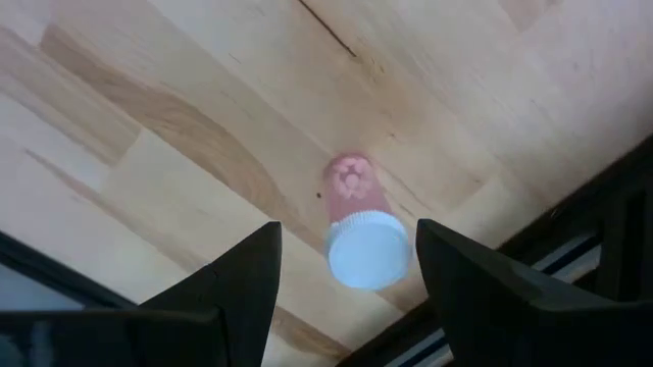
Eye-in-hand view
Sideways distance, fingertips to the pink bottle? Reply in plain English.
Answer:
About 0.3 centimetres to the right.
